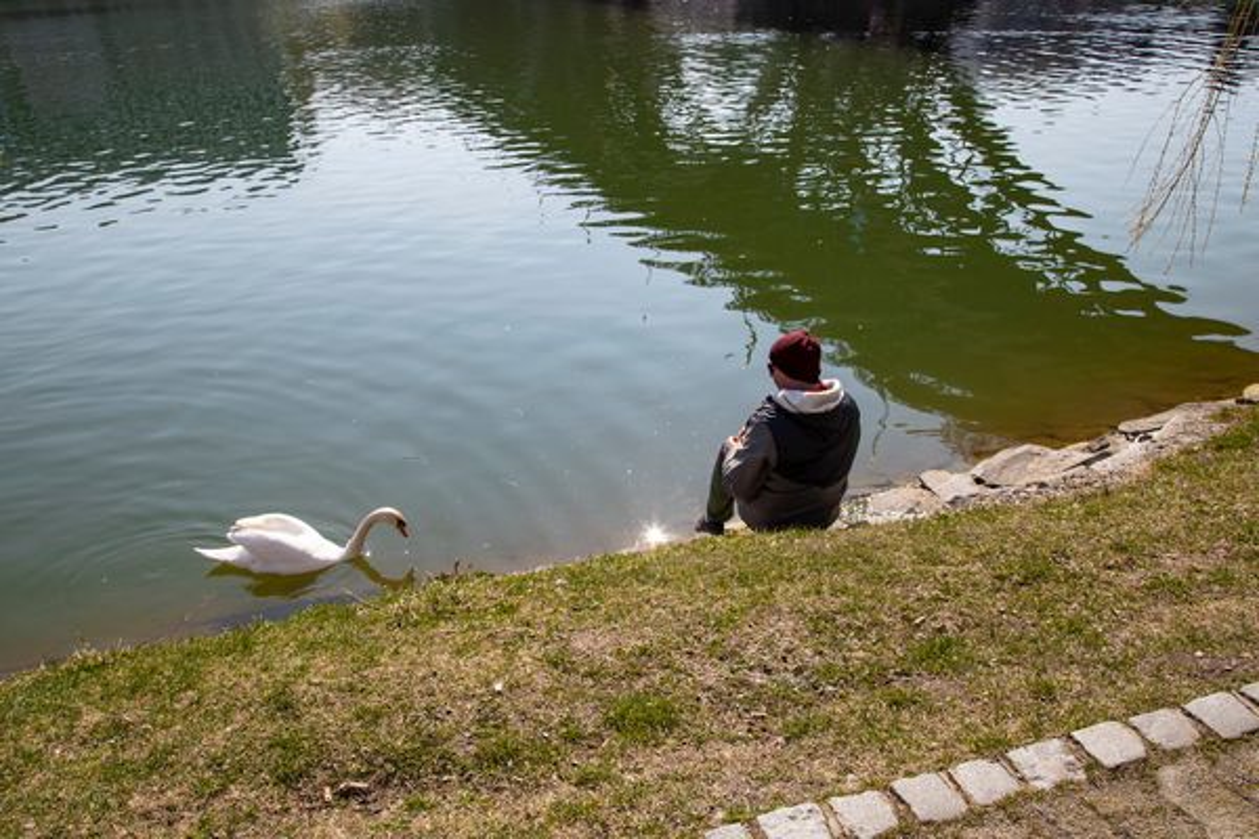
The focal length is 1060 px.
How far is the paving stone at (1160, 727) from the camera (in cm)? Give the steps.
Opposite edges: (1134, 727), (1197, 728)
True size ~ 28.2 cm
Apparent size = sqrt((1197 - 1134)**2 + (728 - 727)**2) = 63 px
Depth = focal length * true size / apparent size = 1060 * 28.2 / 63 = 474.5 cm
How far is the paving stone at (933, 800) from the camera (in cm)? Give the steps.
Opposite edges: (890, 784), (967, 808)
True size ~ 33.9 cm
Apparent size = sqrt((967 - 890)**2 + (808 - 784)**2) = 81 px
Depth = focal length * true size / apparent size = 1060 * 33.9 / 81 = 443.6 cm
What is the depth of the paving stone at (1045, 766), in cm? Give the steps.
Opposite edges: (1017, 772), (1077, 755)
True size ~ 27.0 cm
Apparent size = sqrt((1077 - 1017)**2 + (772 - 755)**2) = 62 px
Depth = focal length * true size / apparent size = 1060 * 27.0 / 62 = 461.6 cm
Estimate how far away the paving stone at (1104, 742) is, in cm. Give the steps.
Opposite edges: (1072, 732), (1146, 755)
True size ~ 34.3 cm
Apparent size = sqrt((1146 - 1072)**2 + (755 - 732)**2) = 77 px
Depth = focal length * true size / apparent size = 1060 * 34.3 / 77 = 472.2 cm
